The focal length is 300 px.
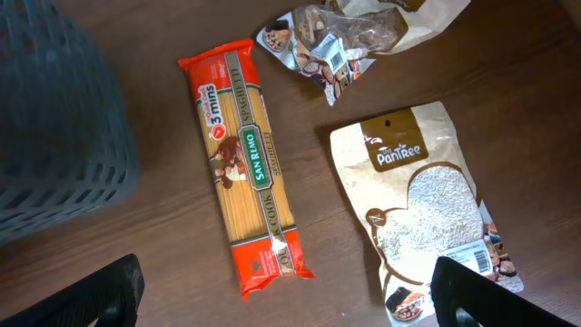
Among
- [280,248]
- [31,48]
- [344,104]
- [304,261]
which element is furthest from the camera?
[344,104]

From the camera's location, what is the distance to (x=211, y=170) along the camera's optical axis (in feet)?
1.186

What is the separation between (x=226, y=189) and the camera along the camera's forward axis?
344mm

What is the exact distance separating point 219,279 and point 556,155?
0.436m

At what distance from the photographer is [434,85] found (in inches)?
14.92

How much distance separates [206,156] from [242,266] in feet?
0.489

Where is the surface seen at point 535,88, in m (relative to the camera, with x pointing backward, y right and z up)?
(-0.368, 0.312, 0.094)

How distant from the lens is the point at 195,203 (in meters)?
0.378

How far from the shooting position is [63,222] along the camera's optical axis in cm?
38.7

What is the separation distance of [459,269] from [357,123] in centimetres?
31.0

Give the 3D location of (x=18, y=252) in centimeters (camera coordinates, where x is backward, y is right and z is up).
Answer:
(-38.6, -35.6, -11.9)

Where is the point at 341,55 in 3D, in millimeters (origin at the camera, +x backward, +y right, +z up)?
(-361, 66, 131)

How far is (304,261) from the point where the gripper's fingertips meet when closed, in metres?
0.274

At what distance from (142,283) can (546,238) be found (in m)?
0.426

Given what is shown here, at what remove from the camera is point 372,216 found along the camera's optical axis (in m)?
0.343

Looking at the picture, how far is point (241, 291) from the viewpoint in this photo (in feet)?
1.167

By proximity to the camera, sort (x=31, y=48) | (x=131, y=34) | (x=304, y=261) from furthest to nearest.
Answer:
(x=131, y=34), (x=304, y=261), (x=31, y=48)

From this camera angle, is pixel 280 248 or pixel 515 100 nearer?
pixel 280 248

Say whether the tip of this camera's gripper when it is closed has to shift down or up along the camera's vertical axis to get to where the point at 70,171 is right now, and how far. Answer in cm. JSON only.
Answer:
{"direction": "up", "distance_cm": 2.8}

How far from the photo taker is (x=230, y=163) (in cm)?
34.6

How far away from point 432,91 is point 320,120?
0.148 m

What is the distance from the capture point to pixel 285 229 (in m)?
0.336

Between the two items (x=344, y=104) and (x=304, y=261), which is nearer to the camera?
(x=304, y=261)

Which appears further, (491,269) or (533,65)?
(533,65)

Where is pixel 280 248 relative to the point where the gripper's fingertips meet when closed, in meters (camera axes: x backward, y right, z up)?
(-0.229, -0.008, -0.059)

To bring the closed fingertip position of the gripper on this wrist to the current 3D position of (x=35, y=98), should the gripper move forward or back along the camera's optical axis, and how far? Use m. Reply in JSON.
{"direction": "forward", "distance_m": 0.128}
